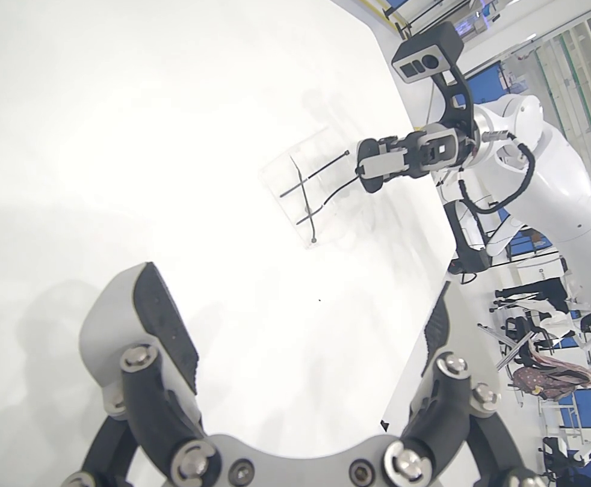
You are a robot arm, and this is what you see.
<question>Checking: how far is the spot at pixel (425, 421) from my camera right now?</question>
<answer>6.5 cm</answer>
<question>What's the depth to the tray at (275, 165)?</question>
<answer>29.3 cm</answer>
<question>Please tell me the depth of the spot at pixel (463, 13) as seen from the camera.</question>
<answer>371.0 cm</answer>
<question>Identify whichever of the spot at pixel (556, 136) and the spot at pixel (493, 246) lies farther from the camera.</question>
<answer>the spot at pixel (493, 246)</answer>
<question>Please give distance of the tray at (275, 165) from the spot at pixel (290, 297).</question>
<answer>13.4 cm</answer>
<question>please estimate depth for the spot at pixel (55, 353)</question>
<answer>12.2 cm</answer>
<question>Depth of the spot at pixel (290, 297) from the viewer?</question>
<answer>24.8 cm</answer>
